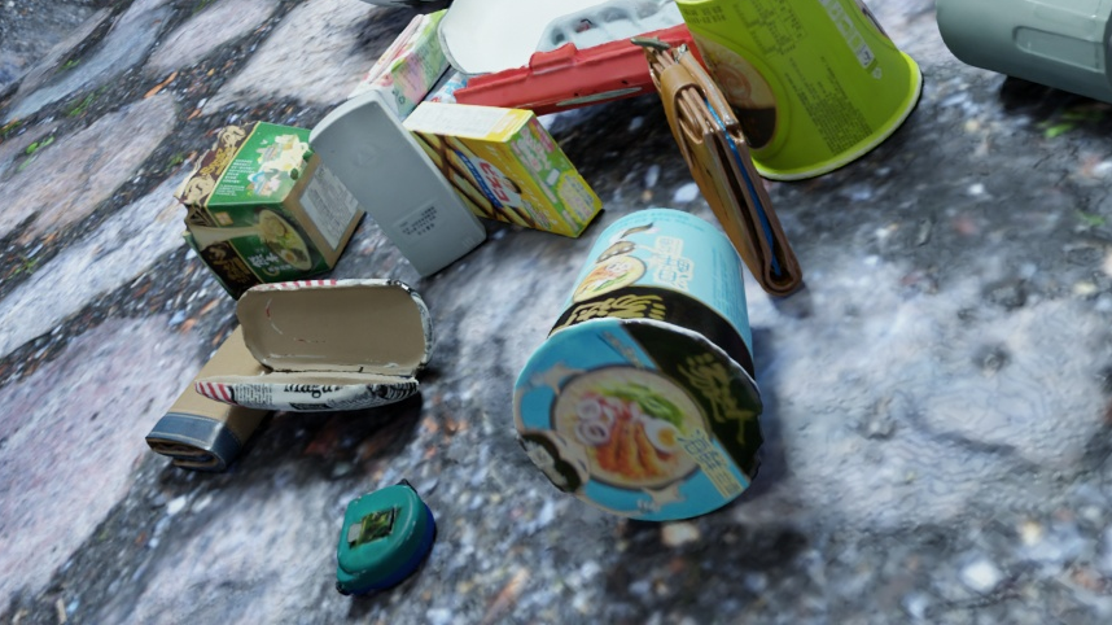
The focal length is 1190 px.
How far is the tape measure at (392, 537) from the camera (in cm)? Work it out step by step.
Endpoints: (384, 487), (384, 590)
Real span ≈ 5.4 cm
Apparent span = 590 - 487 = 103 px
Depth = focal length × real span / apparent span = 1190 × 5.4 / 103 = 62.4 cm
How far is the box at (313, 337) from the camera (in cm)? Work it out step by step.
Endpoints: (194, 379), (416, 375)
Real span ≈ 14.0 cm
Apparent span = √((416 - 194)² + (379 - 375)²) = 222 px
Depth = focal length × real span / apparent span = 1190 × 14.0 / 222 = 75.0 cm
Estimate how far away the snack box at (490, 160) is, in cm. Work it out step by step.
Endpoints: (403, 122), (601, 209)
Real span ≈ 14.5 cm
Apparent span = √((601 - 403)² + (209 - 122)²) = 216 px
Depth = focal length × real span / apparent span = 1190 × 14.5 / 216 = 79.9 cm
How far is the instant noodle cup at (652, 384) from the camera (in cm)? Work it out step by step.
Endpoints: (648, 208), (648, 521)
Real span ≈ 14.6 cm
Apparent span = 521 - 208 = 313 px
Depth = focal length × real span / apparent span = 1190 × 14.6 / 313 = 55.5 cm
